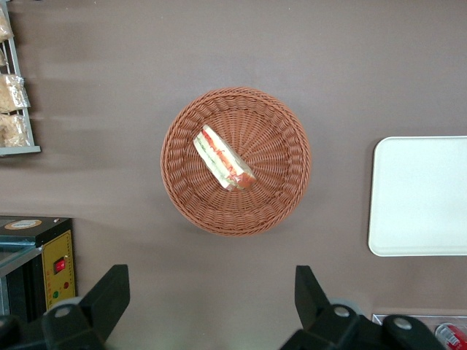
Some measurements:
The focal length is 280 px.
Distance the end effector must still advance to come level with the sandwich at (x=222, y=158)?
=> approx. 0.350m
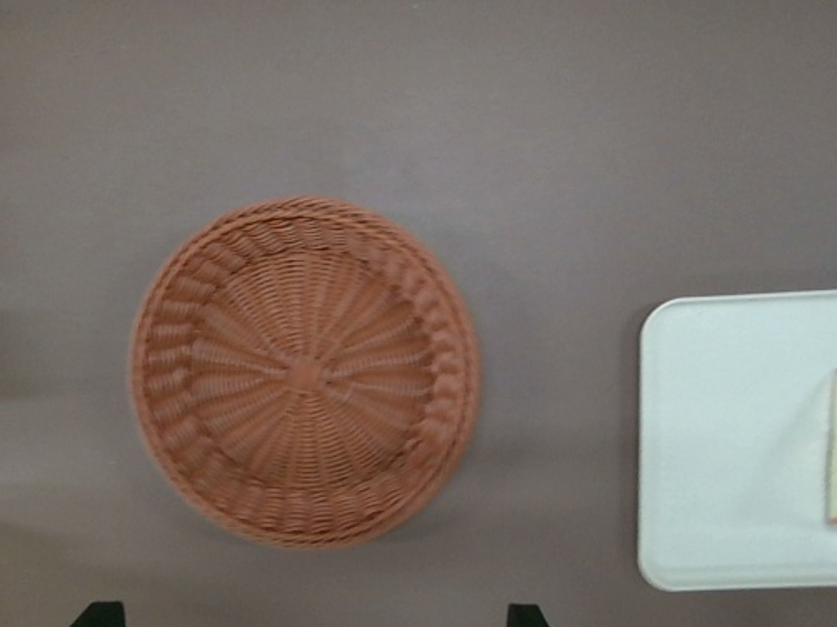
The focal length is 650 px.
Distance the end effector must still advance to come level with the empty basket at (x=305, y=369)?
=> approx. 0.421m
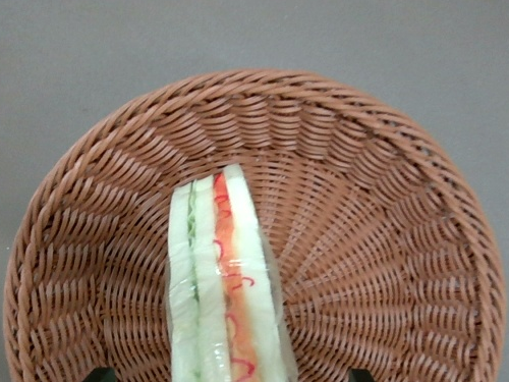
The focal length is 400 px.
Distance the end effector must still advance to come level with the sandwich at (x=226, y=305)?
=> approx. 0.023m
